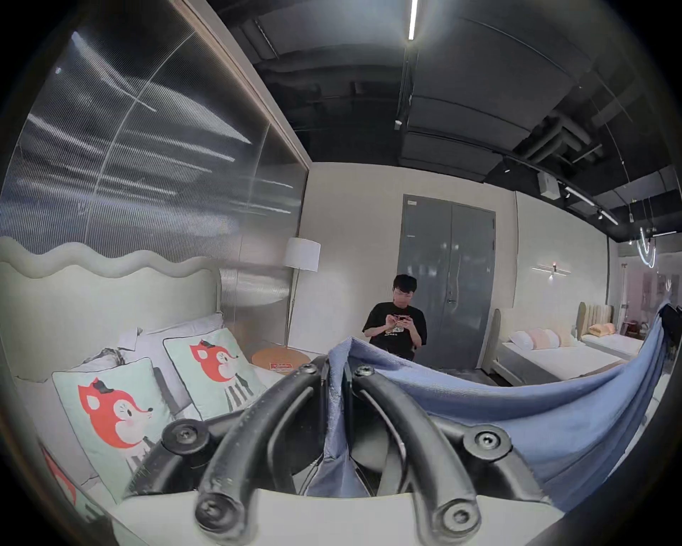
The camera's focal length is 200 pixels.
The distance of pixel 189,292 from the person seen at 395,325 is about 1.4 meters.
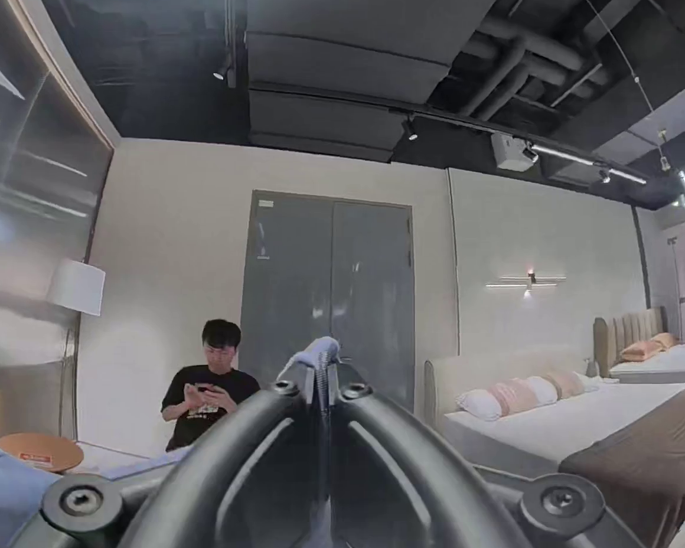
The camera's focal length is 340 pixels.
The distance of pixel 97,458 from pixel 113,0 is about 3.6 meters.
